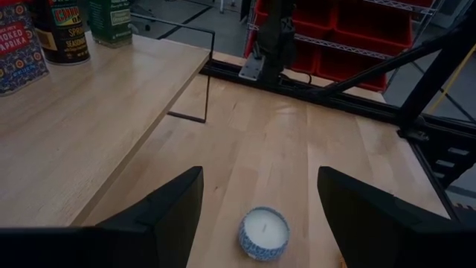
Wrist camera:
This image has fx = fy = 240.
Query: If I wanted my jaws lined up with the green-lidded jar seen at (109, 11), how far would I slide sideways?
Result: Left by 186 millimeters
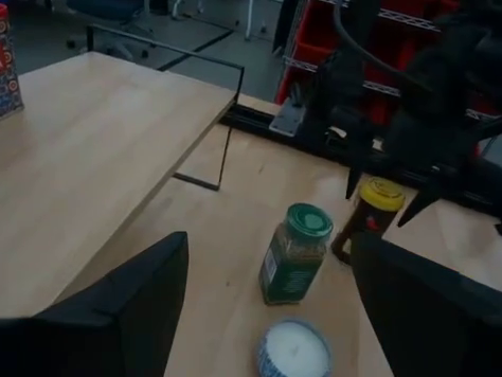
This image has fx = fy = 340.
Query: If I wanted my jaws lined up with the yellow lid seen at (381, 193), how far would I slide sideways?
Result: Right by 144 millimeters
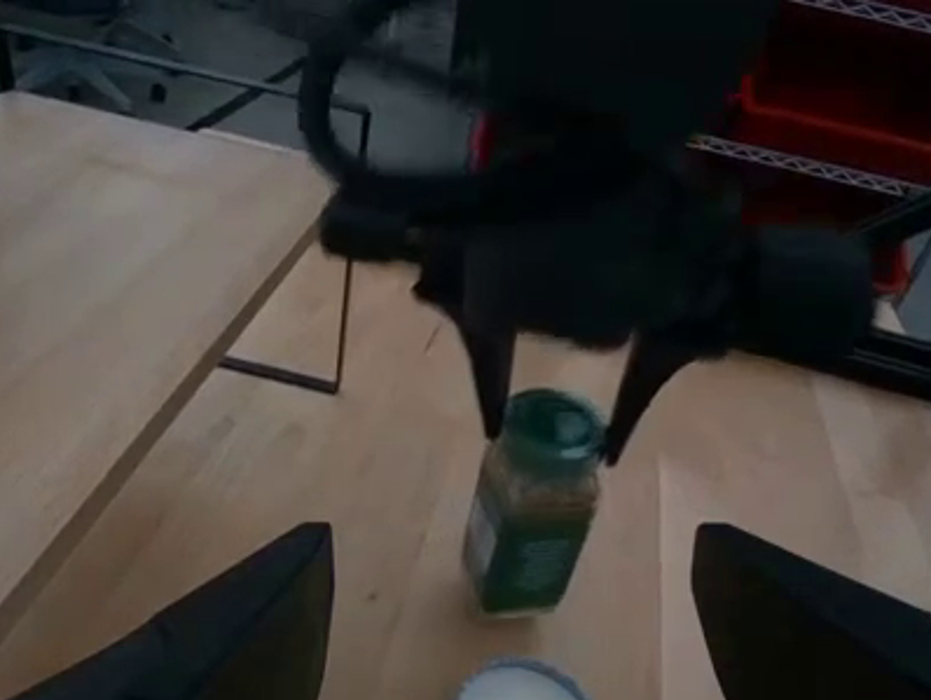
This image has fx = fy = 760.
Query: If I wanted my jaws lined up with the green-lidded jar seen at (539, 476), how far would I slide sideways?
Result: Right by 26 millimeters
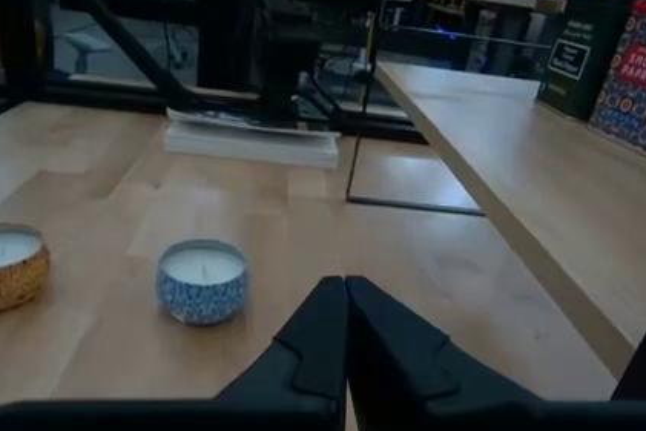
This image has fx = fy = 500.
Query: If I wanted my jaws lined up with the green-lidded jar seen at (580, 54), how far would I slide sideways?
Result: Right by 191 millimeters
